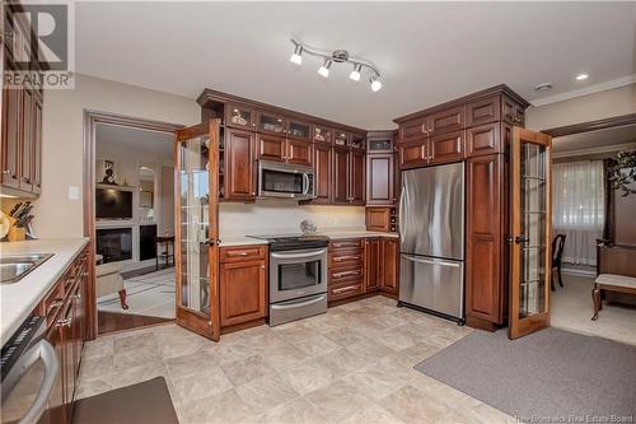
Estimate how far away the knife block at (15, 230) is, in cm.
239.4
